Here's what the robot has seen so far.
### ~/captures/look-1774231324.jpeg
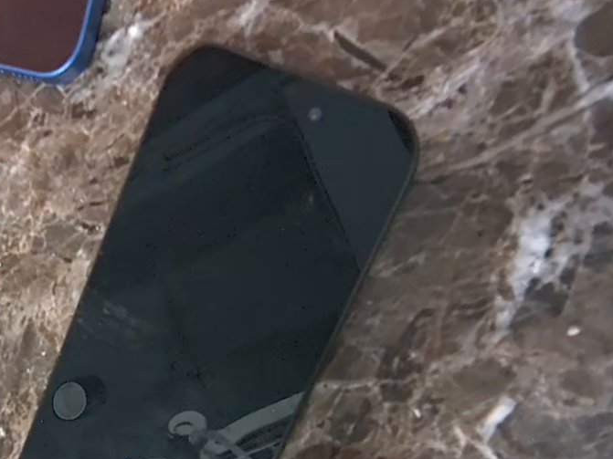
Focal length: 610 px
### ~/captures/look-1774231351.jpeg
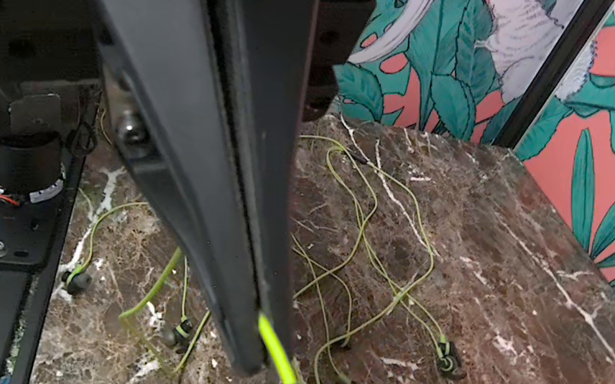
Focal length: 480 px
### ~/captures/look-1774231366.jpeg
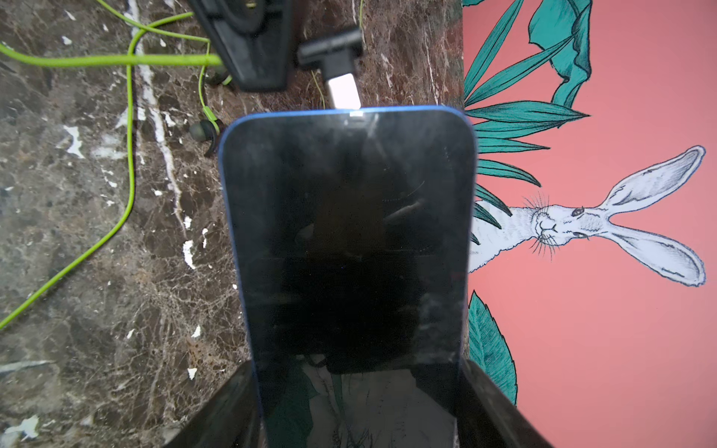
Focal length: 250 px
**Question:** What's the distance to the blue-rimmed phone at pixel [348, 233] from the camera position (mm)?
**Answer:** ~73 millimeters.

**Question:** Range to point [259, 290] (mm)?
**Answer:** ~76 millimeters.

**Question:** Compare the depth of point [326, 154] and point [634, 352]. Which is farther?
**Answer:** Point [634, 352].

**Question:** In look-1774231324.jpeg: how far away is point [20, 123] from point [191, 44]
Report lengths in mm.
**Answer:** ~59 millimeters.

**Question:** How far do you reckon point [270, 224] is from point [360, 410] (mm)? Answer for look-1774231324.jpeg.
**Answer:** ~52 millimeters.

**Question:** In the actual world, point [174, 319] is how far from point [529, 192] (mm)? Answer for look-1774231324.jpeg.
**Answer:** ~93 millimeters.

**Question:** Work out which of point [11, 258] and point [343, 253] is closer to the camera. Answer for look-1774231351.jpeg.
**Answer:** Point [11, 258].

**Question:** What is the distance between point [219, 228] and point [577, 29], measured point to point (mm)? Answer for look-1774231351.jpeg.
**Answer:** ~890 millimeters.

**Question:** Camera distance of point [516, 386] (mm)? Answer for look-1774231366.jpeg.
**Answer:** ~450 millimeters.

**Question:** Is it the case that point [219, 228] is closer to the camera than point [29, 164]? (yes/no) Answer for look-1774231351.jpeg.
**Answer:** Yes.

